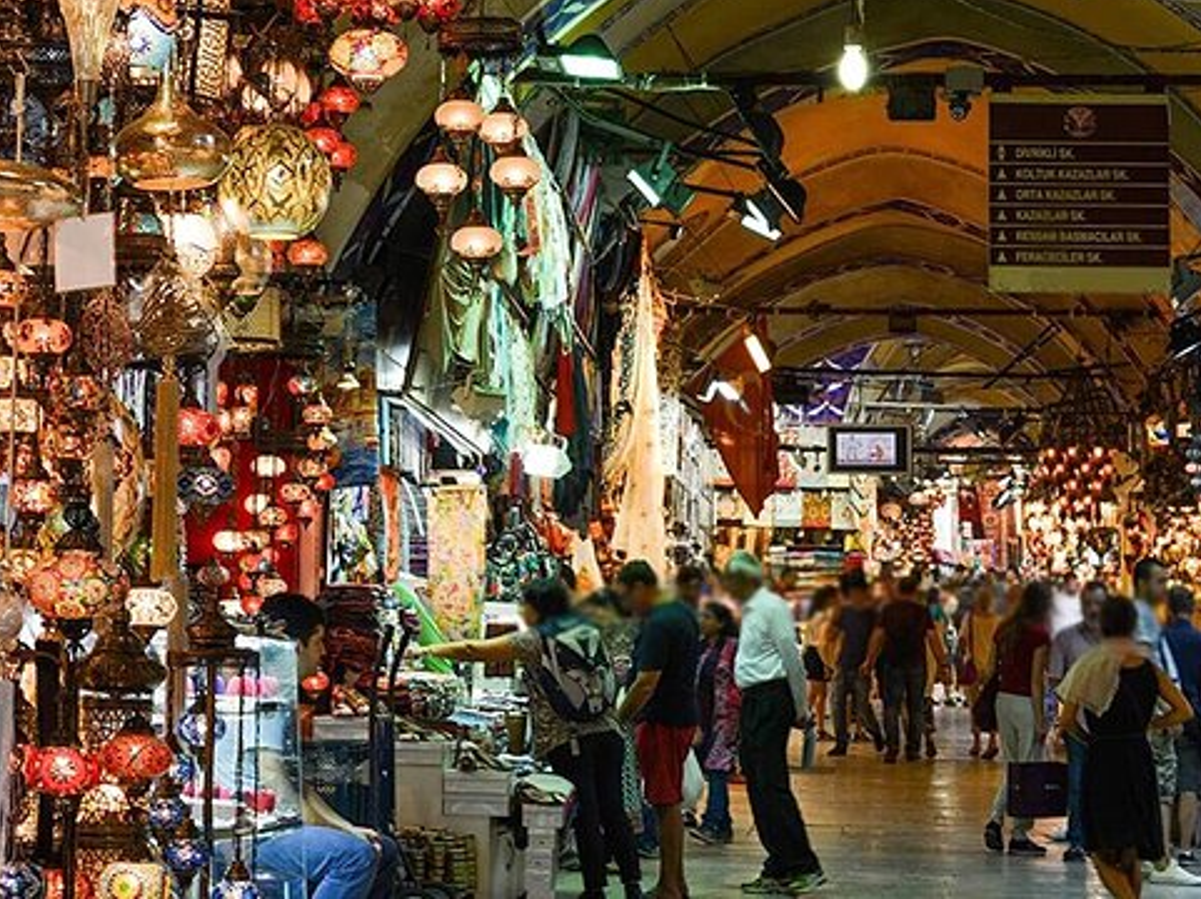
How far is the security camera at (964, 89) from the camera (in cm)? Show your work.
Edge pixels: (962, 64), (962, 120)
Physical size: about 29.1 cm
Size in the image = 120 - 64 = 56 px
Focal length: about 2750 px
Depth = focal length * physical size / size in the image = 2750 * 29.1 / 56 = 1429.0 cm
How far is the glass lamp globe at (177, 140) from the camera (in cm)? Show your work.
Edge pixels: (201, 114), (141, 191)
Physical size: about 22.2 cm
Size in the image = sqrt((201 - 141)^2 + (191 - 114)^2) = 98 px
Depth = focal length * physical size / size in the image = 2750 * 22.2 / 98 = 623.0 cm
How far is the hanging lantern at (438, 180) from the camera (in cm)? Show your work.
Edge pixels: (425, 196), (459, 162)
Physical size: about 19.6 cm
Size in the image = sqrt((459 - 425)^2 + (196 - 162)^2) = 48 px
Depth = focal length * physical size / size in the image = 2750 * 19.6 / 48 = 1122.9 cm
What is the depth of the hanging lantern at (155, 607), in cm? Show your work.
Edge pixels: (125, 606), (178, 606)
Physical size: about 12.4 cm
Size in the image = 178 - 125 = 53 px
Depth = focal length * physical size / size in the image = 2750 * 12.4 / 53 = 643.4 cm
